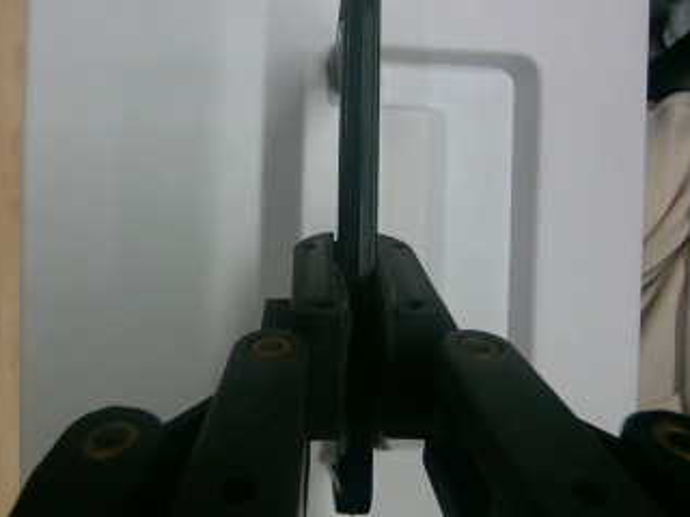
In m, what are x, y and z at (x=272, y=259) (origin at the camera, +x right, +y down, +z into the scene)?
(-0.028, 0.000, 0.180)

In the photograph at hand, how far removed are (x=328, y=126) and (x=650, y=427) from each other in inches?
5.76

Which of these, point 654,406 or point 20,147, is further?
point 654,406

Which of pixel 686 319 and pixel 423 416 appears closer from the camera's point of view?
pixel 423 416

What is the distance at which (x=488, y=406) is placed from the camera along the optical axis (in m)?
0.063

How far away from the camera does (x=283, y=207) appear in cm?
18.0

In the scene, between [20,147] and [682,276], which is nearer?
[20,147]

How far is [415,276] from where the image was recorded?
3.63 inches

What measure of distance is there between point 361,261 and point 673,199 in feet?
1.106

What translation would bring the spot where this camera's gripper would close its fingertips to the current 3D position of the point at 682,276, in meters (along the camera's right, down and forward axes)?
(0.229, 0.005, 0.224)

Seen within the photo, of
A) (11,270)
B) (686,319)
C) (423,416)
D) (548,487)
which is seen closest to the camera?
(548,487)

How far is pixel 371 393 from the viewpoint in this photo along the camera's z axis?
88 millimetres

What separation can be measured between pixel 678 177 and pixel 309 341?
1.192ft

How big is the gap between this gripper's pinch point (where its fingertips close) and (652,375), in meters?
0.320

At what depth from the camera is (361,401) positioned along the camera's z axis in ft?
0.292

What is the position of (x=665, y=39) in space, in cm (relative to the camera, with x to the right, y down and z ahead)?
(32.4, -22.3, 50.3)

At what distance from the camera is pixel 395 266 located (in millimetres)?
95

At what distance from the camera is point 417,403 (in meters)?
0.082

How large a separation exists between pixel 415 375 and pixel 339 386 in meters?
0.013

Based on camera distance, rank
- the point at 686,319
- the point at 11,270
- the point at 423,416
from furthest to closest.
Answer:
the point at 686,319, the point at 11,270, the point at 423,416

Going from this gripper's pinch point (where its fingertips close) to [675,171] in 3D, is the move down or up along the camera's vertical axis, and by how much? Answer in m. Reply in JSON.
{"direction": "up", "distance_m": 0.069}

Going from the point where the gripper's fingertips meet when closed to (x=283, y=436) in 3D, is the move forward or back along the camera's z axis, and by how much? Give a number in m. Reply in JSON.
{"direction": "back", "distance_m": 0.058}

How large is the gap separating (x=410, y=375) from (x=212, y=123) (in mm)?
134

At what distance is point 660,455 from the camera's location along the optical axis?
5.9 cm

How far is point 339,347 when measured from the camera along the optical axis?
0.261ft

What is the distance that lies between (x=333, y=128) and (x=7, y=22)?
231 mm

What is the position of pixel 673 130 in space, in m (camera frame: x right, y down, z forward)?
(0.236, -0.093, 0.357)
